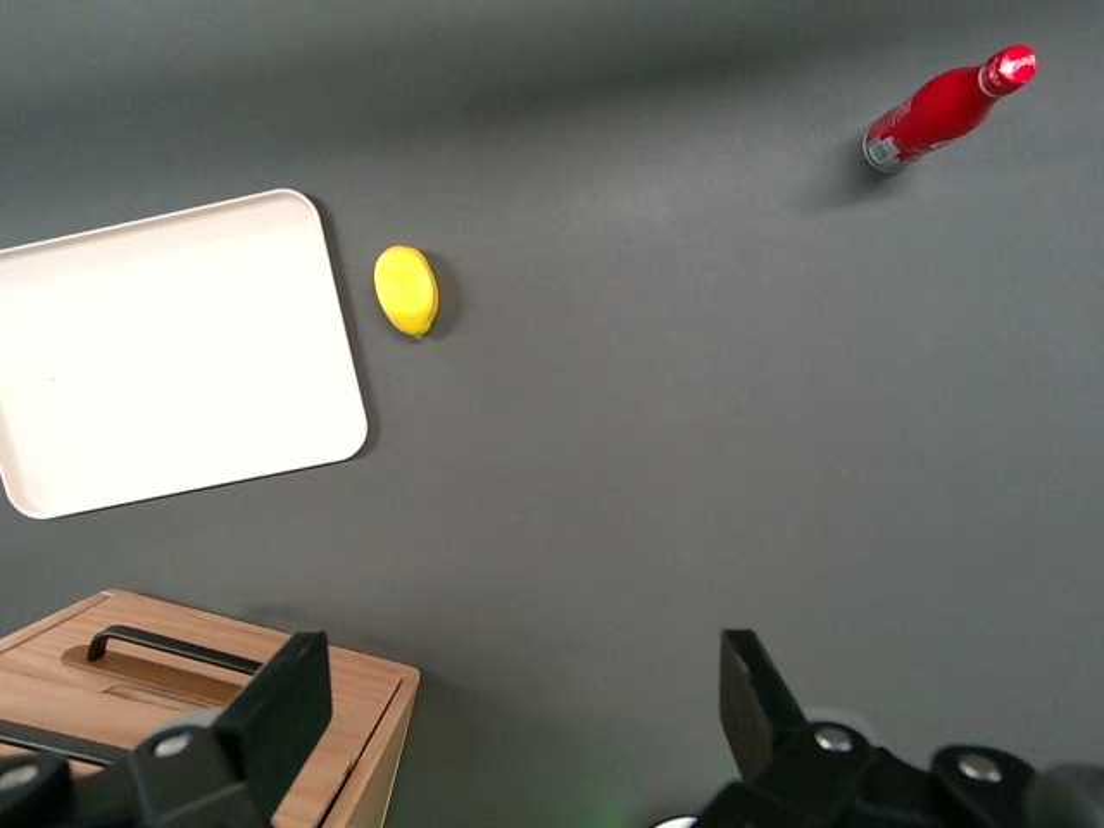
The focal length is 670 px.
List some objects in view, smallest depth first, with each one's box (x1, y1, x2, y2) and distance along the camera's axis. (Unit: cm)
1. red bottle: [862, 45, 1037, 172], 50.1 cm
2. wooden box: [0, 590, 419, 828], 52.4 cm
3. yellow lemon: [374, 245, 438, 338], 61.3 cm
4. white tray: [0, 190, 367, 518], 66.0 cm

